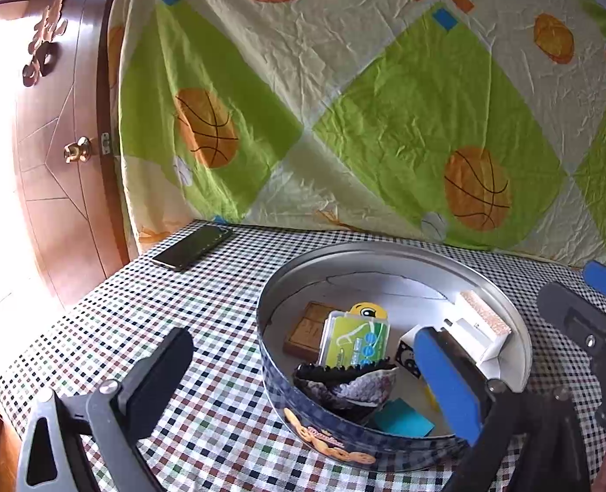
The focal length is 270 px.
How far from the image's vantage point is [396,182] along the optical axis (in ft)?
1.462

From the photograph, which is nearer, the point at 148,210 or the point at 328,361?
the point at 328,361

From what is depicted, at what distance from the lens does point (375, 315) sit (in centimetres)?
25.6

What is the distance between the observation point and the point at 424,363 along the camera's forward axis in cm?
9.6

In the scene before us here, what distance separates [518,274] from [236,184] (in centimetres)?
57.5

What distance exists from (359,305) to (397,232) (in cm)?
28.2

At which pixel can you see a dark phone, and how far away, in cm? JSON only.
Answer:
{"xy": [191, 246], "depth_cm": 44.7}

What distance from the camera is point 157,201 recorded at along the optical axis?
0.557 m

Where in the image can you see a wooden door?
[61,172]

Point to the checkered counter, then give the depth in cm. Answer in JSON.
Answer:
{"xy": [206, 374], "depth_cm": 22.3}

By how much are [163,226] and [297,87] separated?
442 millimetres

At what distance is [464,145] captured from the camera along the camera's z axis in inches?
14.78

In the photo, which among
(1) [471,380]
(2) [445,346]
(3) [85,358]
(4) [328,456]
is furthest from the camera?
(3) [85,358]

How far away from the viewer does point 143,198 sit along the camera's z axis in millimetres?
531

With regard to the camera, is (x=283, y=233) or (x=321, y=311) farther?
(x=283, y=233)

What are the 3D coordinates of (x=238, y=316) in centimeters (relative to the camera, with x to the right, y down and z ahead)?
(-7.6, 8.4, 30.2)

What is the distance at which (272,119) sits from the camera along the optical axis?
440 mm

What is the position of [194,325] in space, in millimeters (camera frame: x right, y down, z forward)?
(-126, 92, 283)

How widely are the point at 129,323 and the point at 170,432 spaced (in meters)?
0.164

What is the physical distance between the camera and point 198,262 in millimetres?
412
